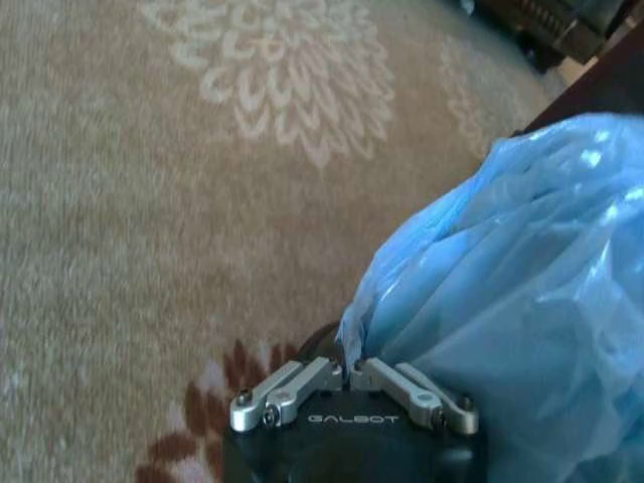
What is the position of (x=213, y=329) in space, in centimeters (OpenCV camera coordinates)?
(-10.3, 5.8, 29.9)

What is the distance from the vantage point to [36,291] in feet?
0.80

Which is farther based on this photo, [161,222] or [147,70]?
[147,70]

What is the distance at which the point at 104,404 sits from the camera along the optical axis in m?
0.24

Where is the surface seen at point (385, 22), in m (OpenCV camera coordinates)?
(0.126, -0.357, 0.696)

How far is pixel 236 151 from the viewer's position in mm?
383

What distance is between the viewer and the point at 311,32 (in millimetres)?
545

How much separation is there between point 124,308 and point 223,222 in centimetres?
11.1

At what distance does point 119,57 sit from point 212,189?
0.14 m

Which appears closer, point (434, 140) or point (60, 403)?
point (60, 403)

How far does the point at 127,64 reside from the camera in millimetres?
349

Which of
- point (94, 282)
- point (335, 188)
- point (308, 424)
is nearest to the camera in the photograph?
point (308, 424)

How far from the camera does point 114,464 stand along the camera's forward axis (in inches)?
9.07

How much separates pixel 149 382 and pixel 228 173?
182 millimetres

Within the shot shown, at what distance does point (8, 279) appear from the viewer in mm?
238

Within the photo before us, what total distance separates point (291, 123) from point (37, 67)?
0.860 ft

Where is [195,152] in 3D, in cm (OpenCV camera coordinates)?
(-14.3, -7.6, 35.5)

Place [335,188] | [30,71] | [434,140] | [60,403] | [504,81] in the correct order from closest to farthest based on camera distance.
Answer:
1. [60,403]
2. [30,71]
3. [335,188]
4. [434,140]
5. [504,81]

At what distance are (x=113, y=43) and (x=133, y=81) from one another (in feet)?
0.13

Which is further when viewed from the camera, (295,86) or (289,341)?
(295,86)

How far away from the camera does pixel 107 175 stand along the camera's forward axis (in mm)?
299

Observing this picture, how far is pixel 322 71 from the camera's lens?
522 millimetres
